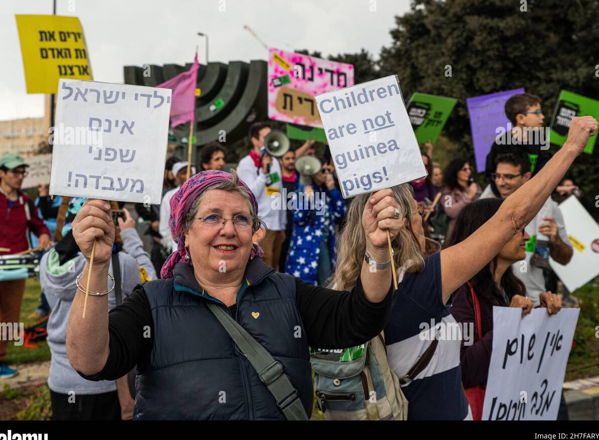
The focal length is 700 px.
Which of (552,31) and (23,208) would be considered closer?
(23,208)

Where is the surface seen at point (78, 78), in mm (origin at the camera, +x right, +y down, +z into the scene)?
(-2377, -1528, 7496)

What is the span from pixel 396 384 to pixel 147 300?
3.51 ft

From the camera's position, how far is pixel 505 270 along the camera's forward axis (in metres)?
3.67

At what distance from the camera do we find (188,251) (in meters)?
2.74

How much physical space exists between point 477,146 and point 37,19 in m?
5.09

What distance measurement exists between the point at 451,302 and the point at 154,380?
1.31 meters

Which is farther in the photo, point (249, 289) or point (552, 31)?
point (552, 31)

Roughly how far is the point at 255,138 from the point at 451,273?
5.40m

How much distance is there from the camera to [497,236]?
2688mm

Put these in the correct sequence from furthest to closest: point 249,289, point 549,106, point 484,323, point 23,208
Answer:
point 549,106
point 23,208
point 484,323
point 249,289

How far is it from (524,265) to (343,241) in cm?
209

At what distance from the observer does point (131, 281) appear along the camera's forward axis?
3.96 metres

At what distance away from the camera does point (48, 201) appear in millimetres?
9426

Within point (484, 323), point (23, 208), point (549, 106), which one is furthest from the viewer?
point (549, 106)

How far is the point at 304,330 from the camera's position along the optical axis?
254 centimetres

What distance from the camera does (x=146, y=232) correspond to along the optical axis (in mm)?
9199

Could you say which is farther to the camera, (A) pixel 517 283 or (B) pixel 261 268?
(A) pixel 517 283

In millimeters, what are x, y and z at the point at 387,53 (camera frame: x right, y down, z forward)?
(3727, -7050, 29592)

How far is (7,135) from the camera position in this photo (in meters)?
75.6

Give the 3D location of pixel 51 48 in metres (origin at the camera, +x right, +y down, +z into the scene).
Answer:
(-2.70, -1.87, 7.61)

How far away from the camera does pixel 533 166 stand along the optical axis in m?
5.14

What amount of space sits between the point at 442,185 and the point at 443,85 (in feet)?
59.1
